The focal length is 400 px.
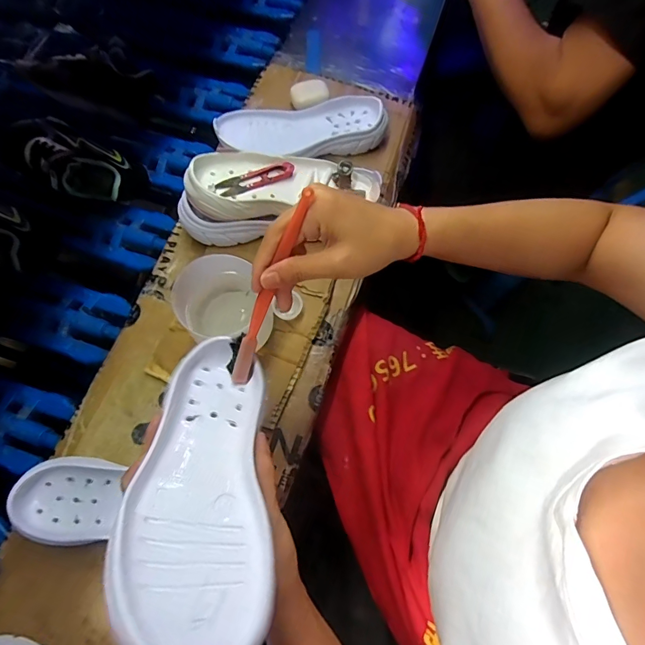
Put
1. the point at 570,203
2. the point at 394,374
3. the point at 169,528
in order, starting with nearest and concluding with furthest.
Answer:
the point at 169,528 → the point at 570,203 → the point at 394,374

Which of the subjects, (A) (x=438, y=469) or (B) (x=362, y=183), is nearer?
(A) (x=438, y=469)

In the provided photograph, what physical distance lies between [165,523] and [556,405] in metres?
0.259

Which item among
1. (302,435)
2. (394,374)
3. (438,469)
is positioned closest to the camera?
(438,469)

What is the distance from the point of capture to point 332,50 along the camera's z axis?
67.6 cm

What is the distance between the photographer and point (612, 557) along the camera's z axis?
0.188 m

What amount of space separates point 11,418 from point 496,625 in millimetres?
535

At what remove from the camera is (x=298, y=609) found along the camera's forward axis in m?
0.282

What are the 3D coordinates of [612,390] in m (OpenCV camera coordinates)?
(0.174, 0.041, 0.243)

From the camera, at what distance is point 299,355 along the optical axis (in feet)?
1.556

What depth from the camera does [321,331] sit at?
491 mm

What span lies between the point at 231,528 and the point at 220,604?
0.044m

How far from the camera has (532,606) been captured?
21.1cm

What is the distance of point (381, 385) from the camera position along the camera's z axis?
0.507 metres

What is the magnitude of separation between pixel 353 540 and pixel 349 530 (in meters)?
0.012

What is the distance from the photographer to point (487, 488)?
0.263 meters

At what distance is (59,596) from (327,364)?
346 millimetres

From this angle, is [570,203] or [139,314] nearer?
[570,203]

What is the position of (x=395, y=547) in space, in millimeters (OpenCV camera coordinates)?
(73, 226, 405)

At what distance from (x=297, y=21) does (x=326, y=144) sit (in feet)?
1.279

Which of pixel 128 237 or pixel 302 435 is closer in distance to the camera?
pixel 302 435

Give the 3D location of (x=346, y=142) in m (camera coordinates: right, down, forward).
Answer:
(0.034, -0.256, 0.574)

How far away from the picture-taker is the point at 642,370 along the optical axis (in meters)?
0.236
